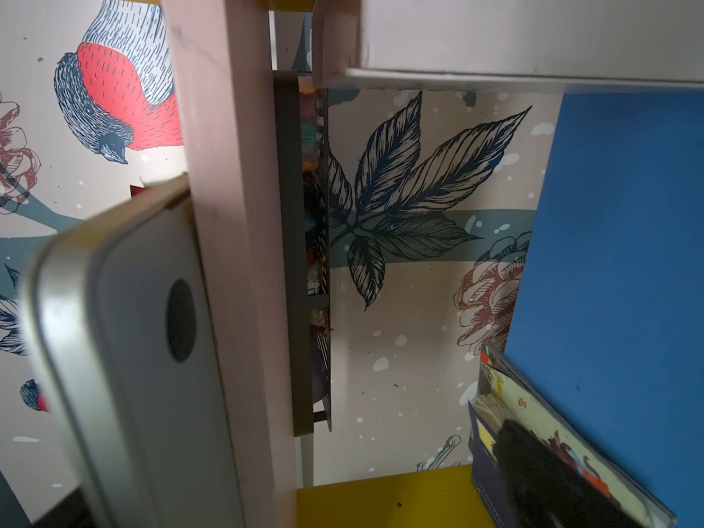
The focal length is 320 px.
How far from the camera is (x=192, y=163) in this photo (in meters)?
0.07

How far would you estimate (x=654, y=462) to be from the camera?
0.784ft

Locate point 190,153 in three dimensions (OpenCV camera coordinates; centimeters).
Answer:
(-3.6, -2.3, 6.7)

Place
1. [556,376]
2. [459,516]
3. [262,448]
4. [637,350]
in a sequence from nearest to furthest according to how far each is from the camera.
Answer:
[262,448]
[637,350]
[556,376]
[459,516]

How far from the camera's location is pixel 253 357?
0.298 ft

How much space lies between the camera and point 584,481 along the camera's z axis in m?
0.07

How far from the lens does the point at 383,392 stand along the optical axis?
656 millimetres

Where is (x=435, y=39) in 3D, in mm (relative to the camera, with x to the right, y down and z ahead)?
(29, -73, 111)

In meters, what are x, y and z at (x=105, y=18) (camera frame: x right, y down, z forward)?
(-0.274, -0.255, 0.331)

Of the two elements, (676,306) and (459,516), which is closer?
(676,306)

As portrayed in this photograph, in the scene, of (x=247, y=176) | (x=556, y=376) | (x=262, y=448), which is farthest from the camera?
(x=556, y=376)

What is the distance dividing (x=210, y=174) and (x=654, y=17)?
170mm

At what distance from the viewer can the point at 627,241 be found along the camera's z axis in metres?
0.25

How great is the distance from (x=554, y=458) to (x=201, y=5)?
0.402 ft

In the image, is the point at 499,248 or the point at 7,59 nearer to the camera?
the point at 7,59

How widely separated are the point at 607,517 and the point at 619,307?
0.802ft

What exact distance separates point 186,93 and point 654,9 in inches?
6.63

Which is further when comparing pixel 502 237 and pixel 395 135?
pixel 502 237

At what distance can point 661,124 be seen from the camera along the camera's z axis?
218mm

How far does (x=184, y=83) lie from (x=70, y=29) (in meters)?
0.44

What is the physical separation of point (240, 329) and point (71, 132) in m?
0.46

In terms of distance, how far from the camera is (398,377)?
64.5 centimetres

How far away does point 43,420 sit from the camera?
52.1 centimetres
